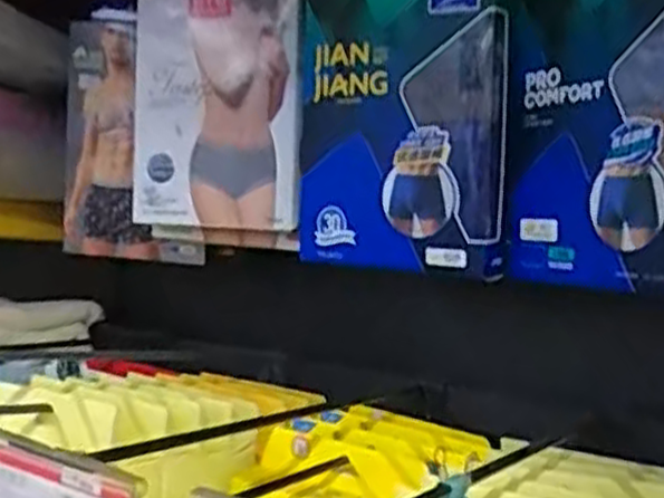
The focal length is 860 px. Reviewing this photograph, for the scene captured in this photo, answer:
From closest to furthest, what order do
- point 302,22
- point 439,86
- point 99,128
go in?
point 439,86
point 302,22
point 99,128

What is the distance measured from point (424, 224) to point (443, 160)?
3.9cm

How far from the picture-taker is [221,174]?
584 mm

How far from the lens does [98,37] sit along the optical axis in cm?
68.4

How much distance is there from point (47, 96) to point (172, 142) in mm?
189

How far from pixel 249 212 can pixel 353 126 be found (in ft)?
0.335

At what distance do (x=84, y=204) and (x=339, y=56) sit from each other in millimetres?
303

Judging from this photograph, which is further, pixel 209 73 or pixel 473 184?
pixel 209 73

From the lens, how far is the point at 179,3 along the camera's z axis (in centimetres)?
57.5

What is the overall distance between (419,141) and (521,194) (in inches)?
2.60

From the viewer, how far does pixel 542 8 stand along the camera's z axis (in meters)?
0.472

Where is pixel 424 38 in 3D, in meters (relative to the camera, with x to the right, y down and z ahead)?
(0.053, -0.120, 0.489)

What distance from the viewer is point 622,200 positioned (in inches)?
16.71

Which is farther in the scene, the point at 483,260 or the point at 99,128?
the point at 99,128

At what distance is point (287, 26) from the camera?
1.829 feet

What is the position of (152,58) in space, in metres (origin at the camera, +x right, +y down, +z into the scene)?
(-0.124, -0.132, 0.589)

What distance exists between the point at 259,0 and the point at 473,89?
167mm

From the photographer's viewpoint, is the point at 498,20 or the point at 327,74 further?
the point at 327,74

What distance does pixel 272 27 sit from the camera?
562mm

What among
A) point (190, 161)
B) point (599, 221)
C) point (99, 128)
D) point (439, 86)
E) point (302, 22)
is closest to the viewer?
point (599, 221)

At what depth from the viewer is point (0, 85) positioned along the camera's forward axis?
0.688 metres

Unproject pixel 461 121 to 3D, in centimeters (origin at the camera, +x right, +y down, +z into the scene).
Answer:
(7.4, -7.3, 48.9)

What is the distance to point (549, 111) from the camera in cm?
47.3
